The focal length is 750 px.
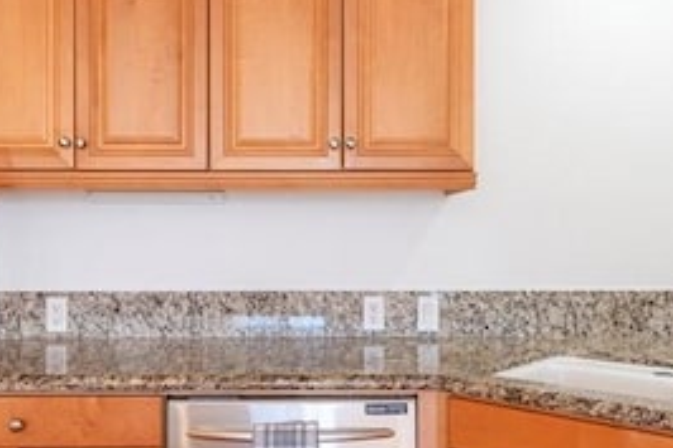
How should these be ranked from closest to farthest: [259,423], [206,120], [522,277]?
[259,423]
[206,120]
[522,277]

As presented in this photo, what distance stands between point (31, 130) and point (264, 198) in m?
0.73

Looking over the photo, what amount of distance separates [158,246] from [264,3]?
837 mm

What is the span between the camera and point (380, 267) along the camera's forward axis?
8.01ft

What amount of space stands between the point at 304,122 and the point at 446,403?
0.85 m

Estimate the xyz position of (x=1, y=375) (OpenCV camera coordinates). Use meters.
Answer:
(-0.79, 0.36, 1.74)

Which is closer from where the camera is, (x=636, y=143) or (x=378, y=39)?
(x=378, y=39)

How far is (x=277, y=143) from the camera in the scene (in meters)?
2.10

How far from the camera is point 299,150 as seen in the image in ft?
6.89

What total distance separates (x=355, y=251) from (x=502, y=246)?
0.48m

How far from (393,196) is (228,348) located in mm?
726

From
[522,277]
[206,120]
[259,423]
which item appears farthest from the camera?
[522,277]

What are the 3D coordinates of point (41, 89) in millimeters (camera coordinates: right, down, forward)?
(-813, -367, 2051)

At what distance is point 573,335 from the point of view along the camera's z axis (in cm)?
242

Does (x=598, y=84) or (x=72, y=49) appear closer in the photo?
(x=72, y=49)

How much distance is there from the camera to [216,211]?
2.41m

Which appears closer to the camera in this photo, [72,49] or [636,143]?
[72,49]

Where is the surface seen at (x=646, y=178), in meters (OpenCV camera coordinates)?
(1.00, -0.15, 2.49)

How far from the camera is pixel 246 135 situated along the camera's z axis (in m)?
2.09

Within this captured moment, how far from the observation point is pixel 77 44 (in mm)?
2056

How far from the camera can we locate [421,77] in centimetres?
211

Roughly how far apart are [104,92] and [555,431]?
4.72 feet

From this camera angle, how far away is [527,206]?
248 cm
